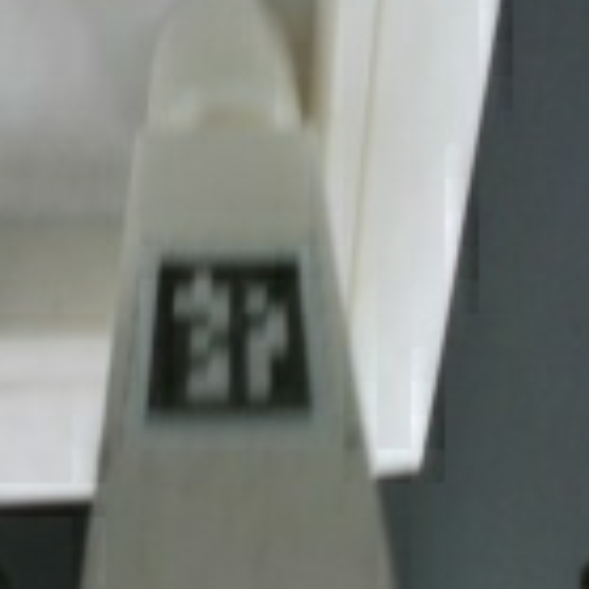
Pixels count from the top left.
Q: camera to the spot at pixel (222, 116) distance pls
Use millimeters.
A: 120 mm
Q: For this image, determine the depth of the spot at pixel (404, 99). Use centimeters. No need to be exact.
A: 13 cm
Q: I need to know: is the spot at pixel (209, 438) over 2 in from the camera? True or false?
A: true
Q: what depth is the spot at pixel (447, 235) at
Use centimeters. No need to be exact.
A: 14 cm
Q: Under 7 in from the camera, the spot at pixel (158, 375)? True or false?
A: true
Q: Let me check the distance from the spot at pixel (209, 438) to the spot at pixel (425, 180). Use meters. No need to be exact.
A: 0.07 m
